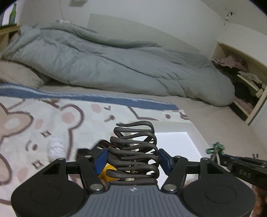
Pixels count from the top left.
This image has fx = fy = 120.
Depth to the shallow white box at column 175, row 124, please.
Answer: 17.9 inches.
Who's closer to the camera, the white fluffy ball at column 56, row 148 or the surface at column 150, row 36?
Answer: The white fluffy ball at column 56, row 148.
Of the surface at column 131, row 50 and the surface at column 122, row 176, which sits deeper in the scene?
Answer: The surface at column 131, row 50.
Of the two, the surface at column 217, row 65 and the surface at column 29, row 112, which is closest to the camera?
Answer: The surface at column 29, row 112.
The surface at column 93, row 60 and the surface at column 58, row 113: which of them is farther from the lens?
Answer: The surface at column 93, row 60.
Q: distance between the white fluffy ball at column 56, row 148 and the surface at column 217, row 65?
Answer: 65.7 inches.
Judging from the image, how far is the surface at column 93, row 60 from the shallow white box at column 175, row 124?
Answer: 19.6 inches.
